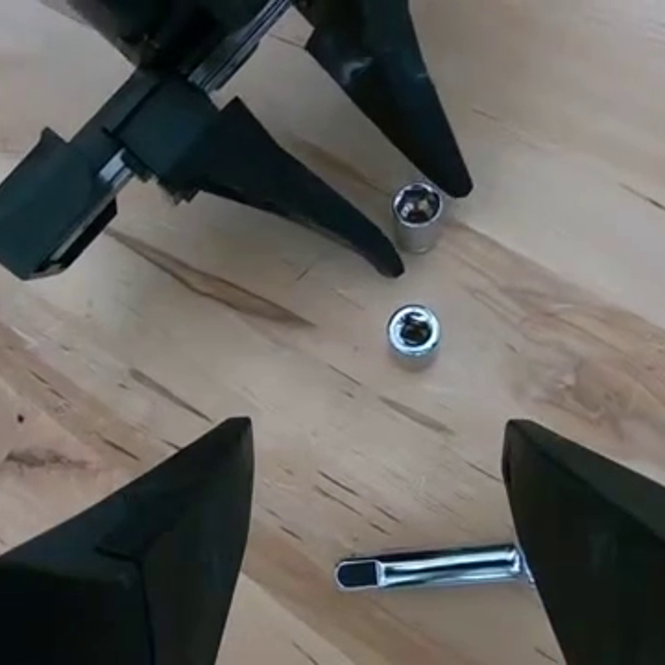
Q1. How far forward until the jaws are level with the small silver socket seen at x=418, y=205?
A1. ~101 mm

Q2. How much should the hand move in the plane normal to the approach direction to point right at the silver shaft seen at x=488, y=564?
A2. 35 mm right / 62 mm down

Q3. How far forward until the jaws are level with the silver shaft seen at x=488, y=564?
A3. ~37 mm

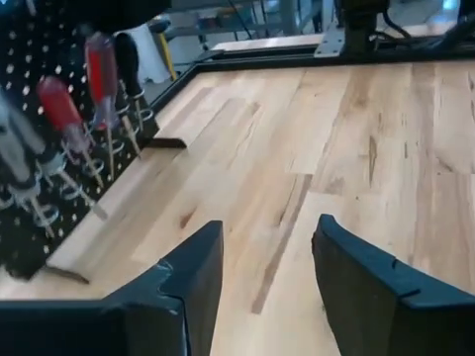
Q4. How far forward until the jaws are level with the red handle seen at x=62, y=114?
A4. ~214 mm

Q5. How much should the hand move in the plane normal to the approach direction to point right at the red handle seen at x=62, y=114?
A5. 180 mm left / 11 mm up

Q6. How far forward until the jaws are level with the peg board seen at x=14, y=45?
A6. ~267 mm

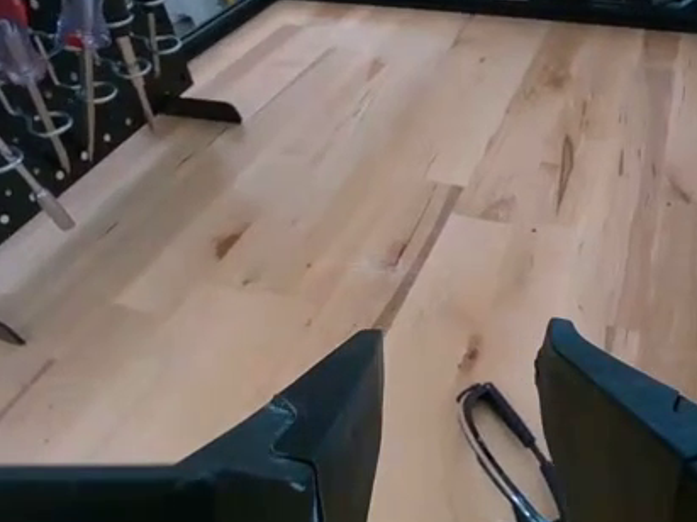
Q7. How far forward until the jaws are level with the silver shaft seen at x=33, y=87?
A7. ~244 mm

Q8. How much should the hand move in the plane normal to the approach direction to point right at the silver shaft seen at x=33, y=87?
A8. 236 mm left / 42 mm up

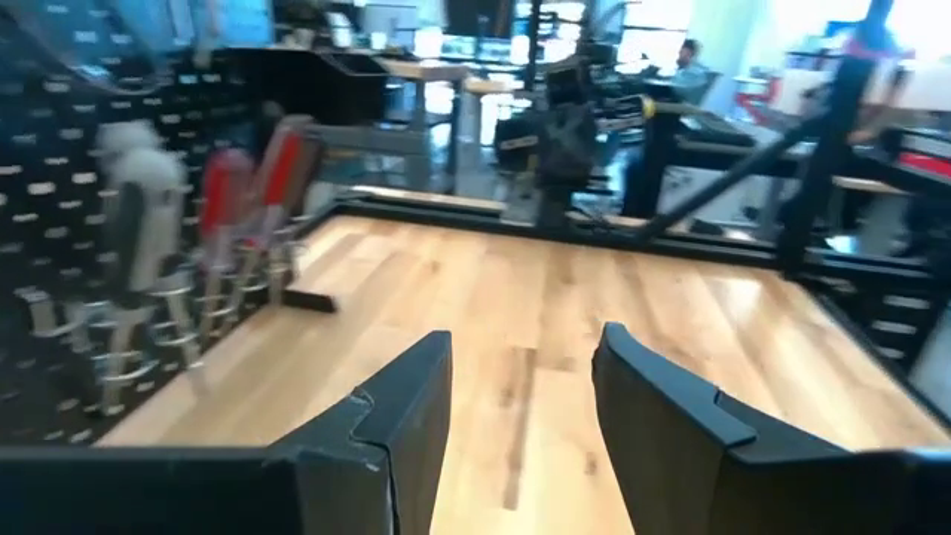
Q9. How far forward until the jaws are level with the small black bin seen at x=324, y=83?
A9. ~320 mm

Q10. How much should the hand move in the plane normal to the approach direction to point right at the small black bin?
A10. 137 mm left / 66 mm up

